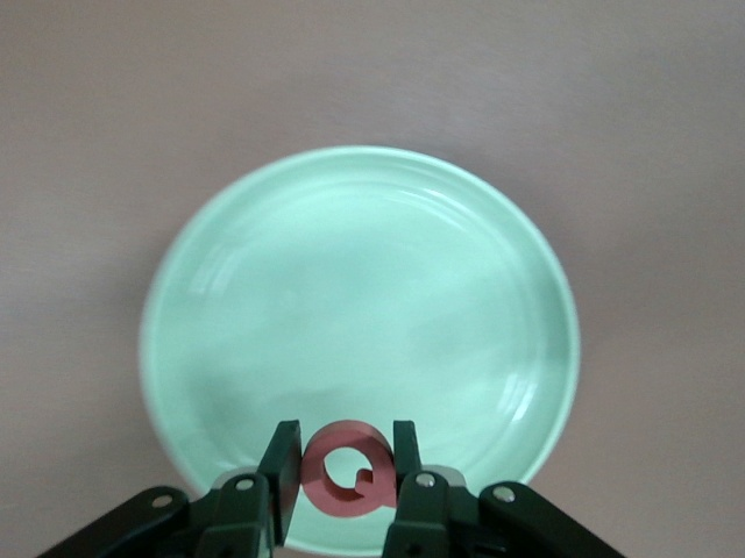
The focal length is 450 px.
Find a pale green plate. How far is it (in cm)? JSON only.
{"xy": [363, 284], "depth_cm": 22.0}
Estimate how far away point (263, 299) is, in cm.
22.0
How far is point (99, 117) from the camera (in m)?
0.205
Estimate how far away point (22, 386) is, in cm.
22.8
